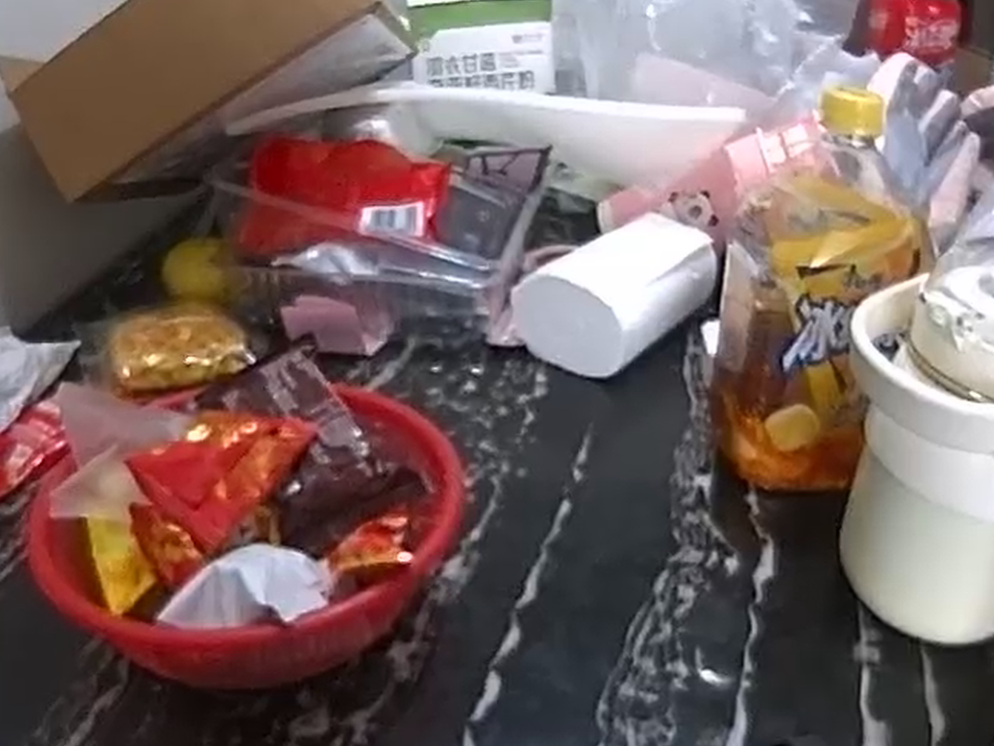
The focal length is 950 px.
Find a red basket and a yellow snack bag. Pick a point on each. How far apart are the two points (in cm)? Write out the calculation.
Red basket: pixel (246, 656), depth ≈ 32.1 cm
Yellow snack bag: pixel (177, 353), depth ≈ 55.8 cm
Difference in the image plane ≈ 15.4 cm
Depth difference = 55.8 - 32.1 = 23.7 cm
Distance = √(difference in the image plane² + depth difference²) = √(15.4² + 23.7²) = 28.3 cm
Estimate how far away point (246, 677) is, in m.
0.343
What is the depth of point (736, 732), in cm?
33.2
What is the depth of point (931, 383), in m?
0.308
